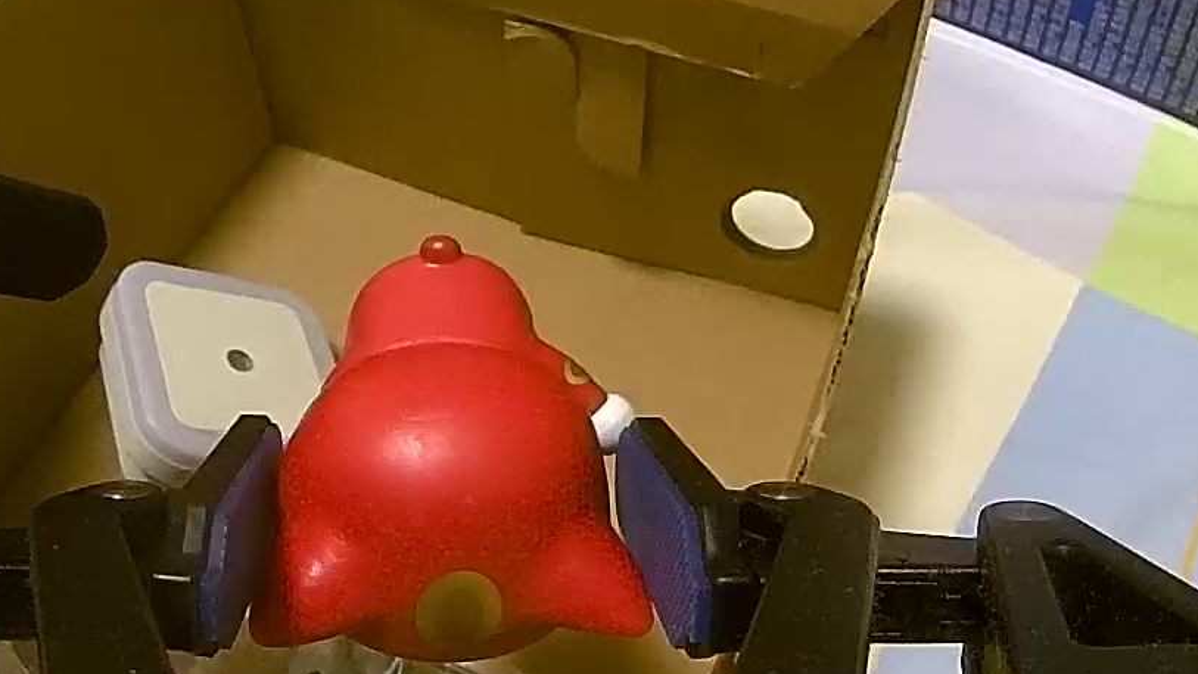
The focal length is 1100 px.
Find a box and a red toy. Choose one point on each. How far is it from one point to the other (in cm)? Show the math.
Box: pixel (557, 42), depth ≈ 28.8 cm
Red toy: pixel (454, 485), depth ≈ 11.7 cm
Gap across the image ≈ 7.4 cm
Depth gap = 28.8 - 11.7 = 17.1 cm
Total distance = √(gap across the image² + depth gap²) = √(7.4² + 17.1²) = 18.6 cm
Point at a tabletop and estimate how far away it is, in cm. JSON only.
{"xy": [1191, 338], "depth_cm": 29.2}
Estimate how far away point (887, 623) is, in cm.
8.5
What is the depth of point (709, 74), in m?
0.27
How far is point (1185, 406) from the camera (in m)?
0.28
